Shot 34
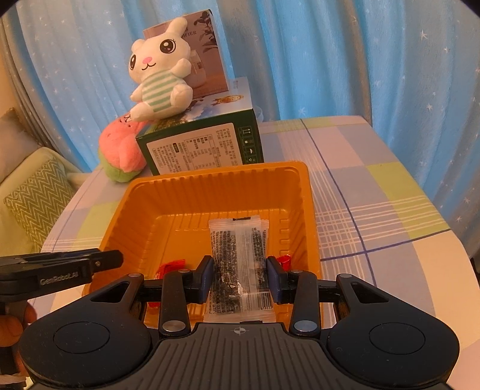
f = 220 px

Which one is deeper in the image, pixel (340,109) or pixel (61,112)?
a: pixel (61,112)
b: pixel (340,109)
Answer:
a
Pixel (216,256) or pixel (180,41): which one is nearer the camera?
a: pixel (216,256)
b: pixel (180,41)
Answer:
a
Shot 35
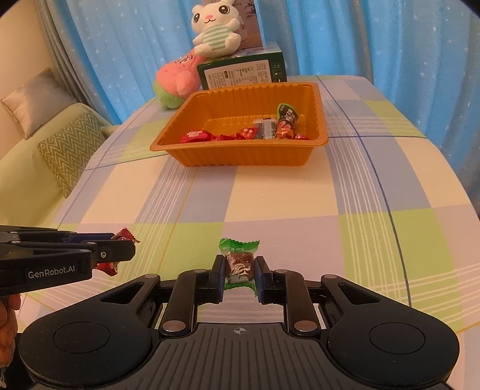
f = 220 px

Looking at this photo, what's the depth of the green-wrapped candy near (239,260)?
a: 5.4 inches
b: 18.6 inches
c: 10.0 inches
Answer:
a
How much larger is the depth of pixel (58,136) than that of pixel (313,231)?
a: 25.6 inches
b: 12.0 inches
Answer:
a
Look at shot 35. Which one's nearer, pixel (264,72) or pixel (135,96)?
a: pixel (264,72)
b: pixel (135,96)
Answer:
a
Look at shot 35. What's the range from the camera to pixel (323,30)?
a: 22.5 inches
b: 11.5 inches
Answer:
a
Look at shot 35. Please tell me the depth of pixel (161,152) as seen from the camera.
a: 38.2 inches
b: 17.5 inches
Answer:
b
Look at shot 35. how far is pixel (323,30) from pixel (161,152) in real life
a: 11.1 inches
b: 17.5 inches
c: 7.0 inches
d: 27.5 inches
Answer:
d
